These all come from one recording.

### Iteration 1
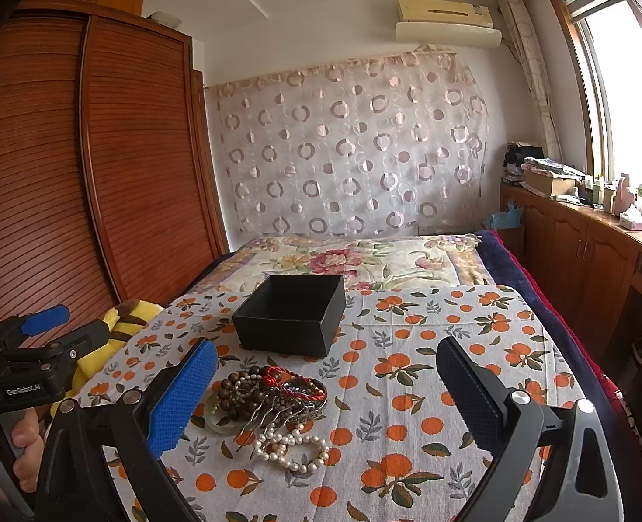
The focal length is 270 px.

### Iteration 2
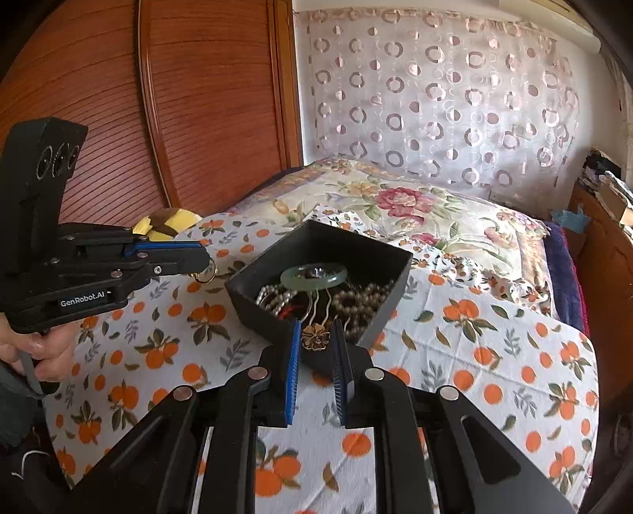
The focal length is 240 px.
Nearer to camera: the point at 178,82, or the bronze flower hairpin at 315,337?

bronze flower hairpin at 315,337

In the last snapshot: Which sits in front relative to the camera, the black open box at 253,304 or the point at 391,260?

black open box at 253,304

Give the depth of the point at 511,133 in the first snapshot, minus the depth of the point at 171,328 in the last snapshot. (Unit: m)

1.42

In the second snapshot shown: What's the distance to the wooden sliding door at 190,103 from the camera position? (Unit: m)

0.69

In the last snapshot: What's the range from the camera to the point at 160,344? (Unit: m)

0.22

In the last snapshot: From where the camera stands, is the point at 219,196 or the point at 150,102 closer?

point at 150,102

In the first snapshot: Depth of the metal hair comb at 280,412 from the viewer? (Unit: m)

0.24

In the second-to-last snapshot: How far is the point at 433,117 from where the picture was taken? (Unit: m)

1.78

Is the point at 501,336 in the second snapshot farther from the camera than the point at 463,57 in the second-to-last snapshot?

No

